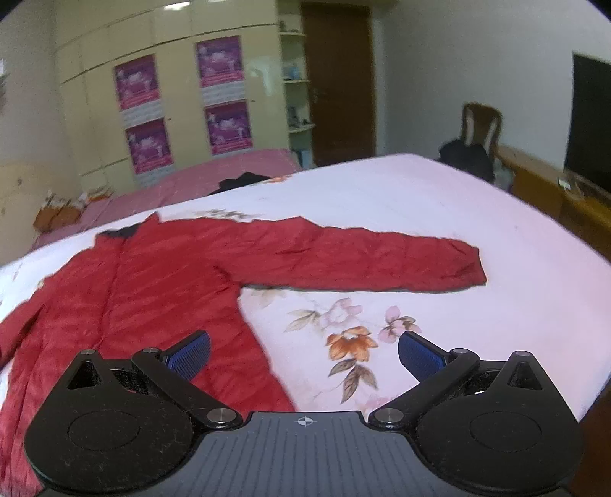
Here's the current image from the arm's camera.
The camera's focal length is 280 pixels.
nearest pick (the point at (325, 484), the point at (398, 201)):
The point at (325, 484).
straight-line distance the point at (398, 201) to the bed at pixel (438, 199):
104 millimeters.
less depth (the bed at pixel (438, 199) vs the point at (188, 285)):
The point at (188, 285).
direct distance the point at (330, 358)–the point at (188, 285):
257 millimeters.
the point at (324, 94) distance to camera:
2662 millimeters.
the point at (467, 278) depth from viewpoint:
376 millimeters.
